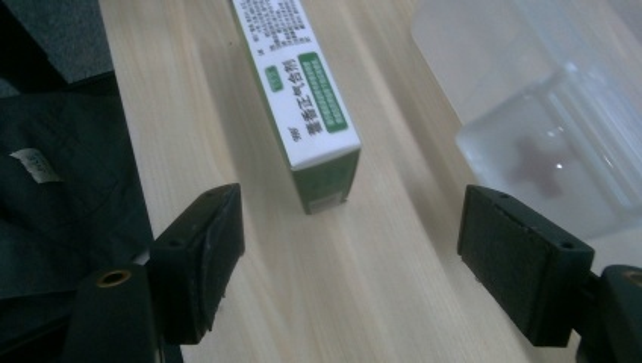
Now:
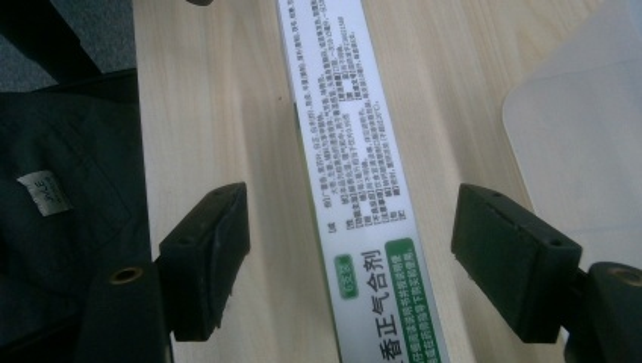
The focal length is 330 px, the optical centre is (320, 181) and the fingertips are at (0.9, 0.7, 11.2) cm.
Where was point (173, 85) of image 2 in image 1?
[139, 45]
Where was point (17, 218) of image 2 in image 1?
[14, 185]
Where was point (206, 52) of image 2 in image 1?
[164, 16]
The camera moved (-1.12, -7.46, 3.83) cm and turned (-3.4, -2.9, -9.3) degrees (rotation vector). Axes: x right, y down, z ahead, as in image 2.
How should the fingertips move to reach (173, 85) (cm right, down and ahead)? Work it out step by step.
Same point in image 1: (139, 45)
Lens distortion: small
With the camera's turn undone = (139, 45) rotated by (3.4, 2.9, 9.3) degrees = (181, -1)
Disparity in y = -1 - 85 = -86 px
Pixels from centre = -1 - 181 = -182 px
Depth = (focal length * move down - pixels from centre * move ahead) / disparity = (330 * (-7.46) - (-182) * 3.83) / (-86) = (-2461.8 - (-697.06)) / (-86) = -1764.74 / (-86) = 20.5 cm
Right of the camera = (x - centre x) * depth / focal length = (173 - 320) * 20.5 / 330 = -9.1 cm
Down from the camera = (y - centre y) * depth / focal length = (85 - 181) * 20.5 / 330 = -6.0 cm
Offset = (right, down, depth) - fingertips = (-9.1, -6.0, 20.5) - (0.9, 0.7, 11.2) = (-10.0, -6.7, 9.3) cm
Between the fingers? no
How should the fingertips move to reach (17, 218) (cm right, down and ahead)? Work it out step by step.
Same point in image 1: (14, 185)
Lens distortion: small
With the camera's turn undone = (14, 185) rotated by (3.4, 2.9, 9.3) degrees = (47, 119)
Disparity in y = 119 - 218 = -99 px
Pixels from centre = 119 - 181 = -62 px
Depth = (focal length * move down - pixels from centre * move ahead) / disparity = (330 * (-7.46) - (-62) * 3.83) / (-99) = (-2461.8 - (-237.46)) / (-99) = -2224.34 / (-99) = 22.5 cm
Right of the camera ~ -20.9 cm
Down from the camera ~ 2.6 cm
Offset = (right, down, depth) - fingertips = (-20.9, 2.6, 22.5) - (0.9, 0.7, 11.2) = (-21.8, 1.9, 11.3) cm
Between the fingers? no
